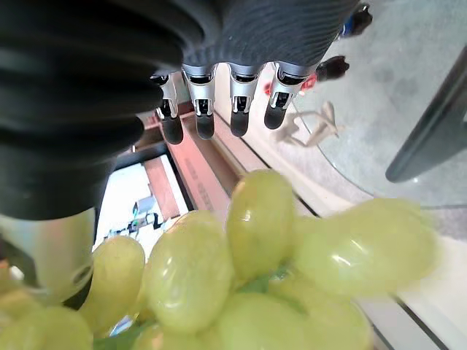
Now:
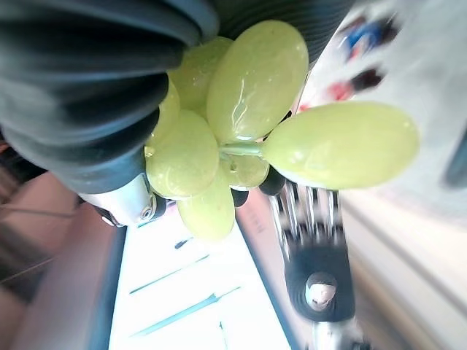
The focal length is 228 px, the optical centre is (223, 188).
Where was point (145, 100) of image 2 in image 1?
on the gripper
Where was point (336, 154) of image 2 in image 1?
moved
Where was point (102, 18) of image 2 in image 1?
on the gripper
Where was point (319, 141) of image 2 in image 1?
moved
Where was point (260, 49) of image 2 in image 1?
moved
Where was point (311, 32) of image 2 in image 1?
on the gripper
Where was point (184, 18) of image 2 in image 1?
on the gripper
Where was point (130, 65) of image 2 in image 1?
on the gripper
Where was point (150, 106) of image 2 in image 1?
on the gripper
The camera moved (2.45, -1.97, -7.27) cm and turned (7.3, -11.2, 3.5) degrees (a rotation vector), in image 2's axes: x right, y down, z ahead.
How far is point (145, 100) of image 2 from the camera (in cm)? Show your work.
In image 1: it moves with the camera, so can't triangulate
Depth by eye ~ 5.5 cm
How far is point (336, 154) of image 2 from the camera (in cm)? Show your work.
In image 1: it moved, so can't triangulate
Depth by eye ~ 7.0 cm
